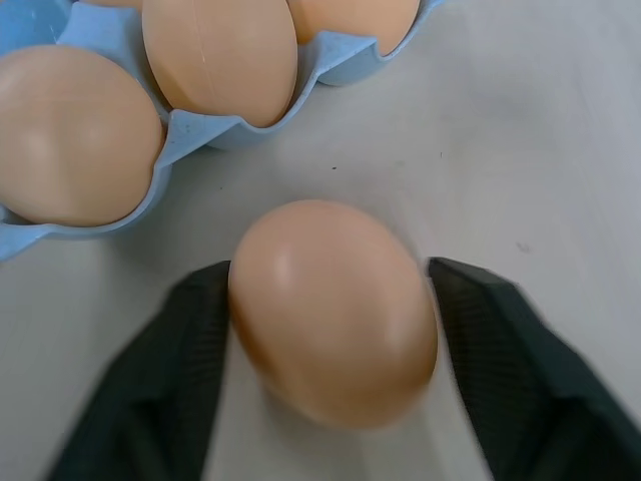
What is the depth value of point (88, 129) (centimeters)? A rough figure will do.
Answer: 8 centimetres from the camera.
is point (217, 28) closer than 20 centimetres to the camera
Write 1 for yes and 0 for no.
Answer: 1
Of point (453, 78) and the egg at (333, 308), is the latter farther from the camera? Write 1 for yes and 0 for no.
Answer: 0
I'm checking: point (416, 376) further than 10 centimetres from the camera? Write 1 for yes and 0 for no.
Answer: 0
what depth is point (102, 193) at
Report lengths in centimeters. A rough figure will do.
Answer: The depth is 9 centimetres.
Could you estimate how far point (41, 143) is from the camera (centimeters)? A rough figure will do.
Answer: Roughly 8 centimetres.
